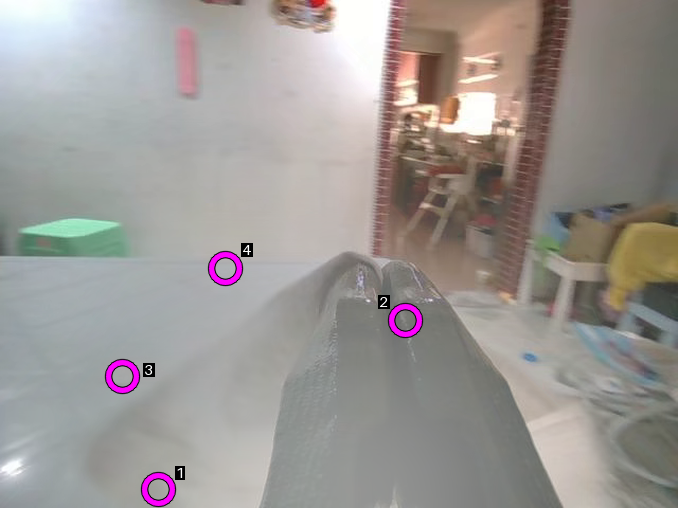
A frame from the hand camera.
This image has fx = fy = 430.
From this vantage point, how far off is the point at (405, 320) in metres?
It's 0.070 m away.
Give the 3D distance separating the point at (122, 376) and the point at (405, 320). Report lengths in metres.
Somewhere around 0.445 m.
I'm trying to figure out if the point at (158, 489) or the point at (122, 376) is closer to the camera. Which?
That's the point at (158, 489).
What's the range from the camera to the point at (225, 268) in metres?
Around 0.821 m.
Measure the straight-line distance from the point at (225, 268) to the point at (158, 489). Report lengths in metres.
~0.543 m
